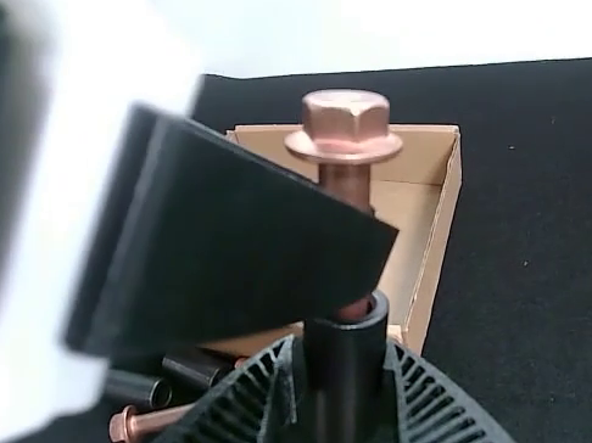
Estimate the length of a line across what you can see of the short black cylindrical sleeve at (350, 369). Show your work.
Physical span: about 1.8 cm
Endpoints: (307, 371), (382, 369)
Span in pixels = sqrt((382 - 307)^2 + (371 - 369)^2) = 75 px
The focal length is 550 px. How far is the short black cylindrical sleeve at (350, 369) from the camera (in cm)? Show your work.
Distance from the camera = focal length * physical span / span in pixels = 550 * 1.8 / 75 = 13.2 cm
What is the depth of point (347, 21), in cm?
47.7
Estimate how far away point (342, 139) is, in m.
0.096
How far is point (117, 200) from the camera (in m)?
0.062
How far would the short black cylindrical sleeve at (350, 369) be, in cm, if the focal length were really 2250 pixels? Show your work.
Distance from the camera = focal length * physical span / span in pixels = 2250 * 1.8 / 75 = 54.0 cm
